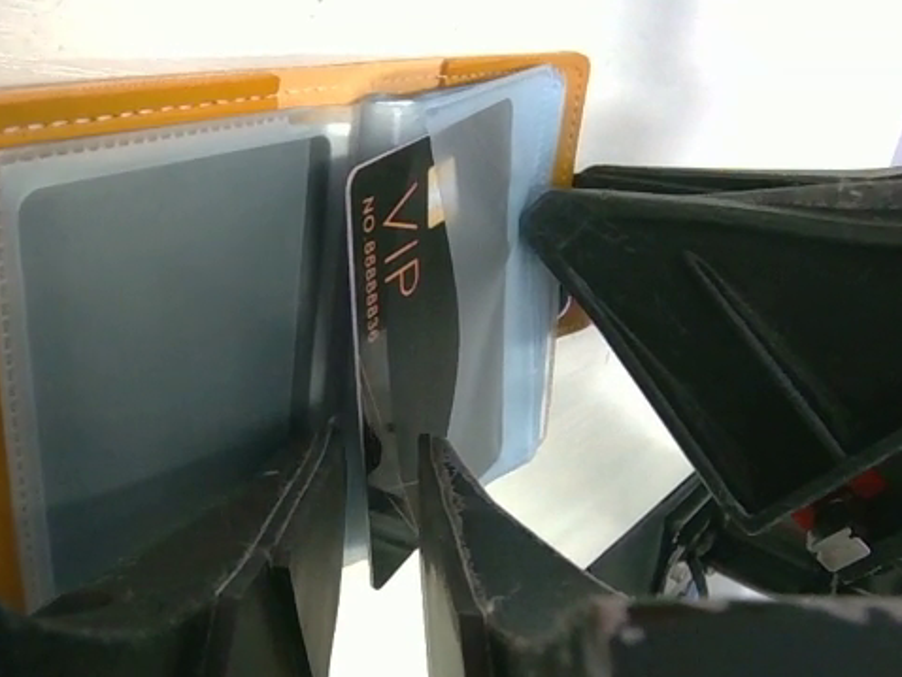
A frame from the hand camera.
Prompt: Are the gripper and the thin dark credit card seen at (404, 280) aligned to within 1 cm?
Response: no

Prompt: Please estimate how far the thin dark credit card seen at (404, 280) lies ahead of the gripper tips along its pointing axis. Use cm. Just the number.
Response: 2.2

